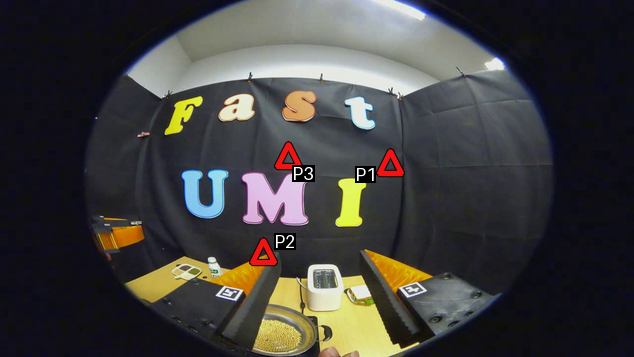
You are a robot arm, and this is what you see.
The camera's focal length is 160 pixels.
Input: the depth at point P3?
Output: 0.877m
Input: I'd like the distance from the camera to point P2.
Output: 0.811m
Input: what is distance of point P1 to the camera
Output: 0.949m
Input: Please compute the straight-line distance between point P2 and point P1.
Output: 1.000m
